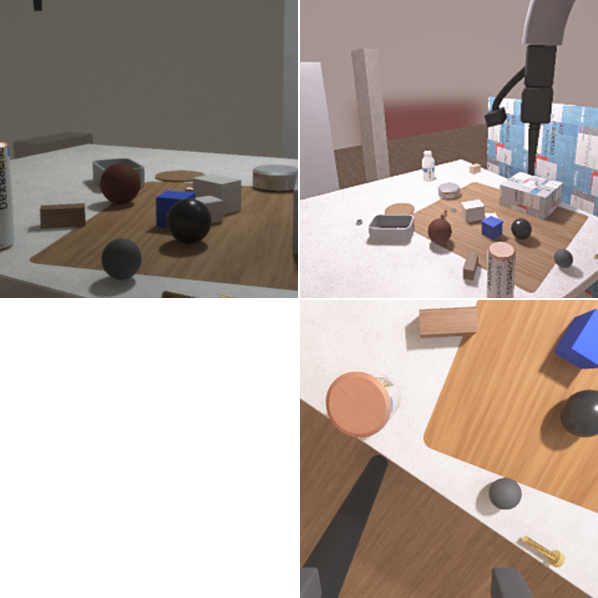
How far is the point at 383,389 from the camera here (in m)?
0.220

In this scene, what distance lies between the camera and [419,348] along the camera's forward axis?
34.0cm

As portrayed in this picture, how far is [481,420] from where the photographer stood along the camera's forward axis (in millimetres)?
369

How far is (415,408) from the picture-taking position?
35.7cm

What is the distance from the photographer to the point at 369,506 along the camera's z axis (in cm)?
83.0

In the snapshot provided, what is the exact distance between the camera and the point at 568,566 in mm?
438

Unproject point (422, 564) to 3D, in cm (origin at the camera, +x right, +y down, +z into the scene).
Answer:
(-14.2, 62.2, 146.2)

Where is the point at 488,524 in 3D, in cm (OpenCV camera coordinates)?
(5.7, 11.1, 40.7)

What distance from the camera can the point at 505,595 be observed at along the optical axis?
0.250 ft

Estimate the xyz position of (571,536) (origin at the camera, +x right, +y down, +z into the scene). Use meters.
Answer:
(0.182, 0.132, 0.425)

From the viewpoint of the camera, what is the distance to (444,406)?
360mm

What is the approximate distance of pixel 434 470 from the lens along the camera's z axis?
37.9 cm
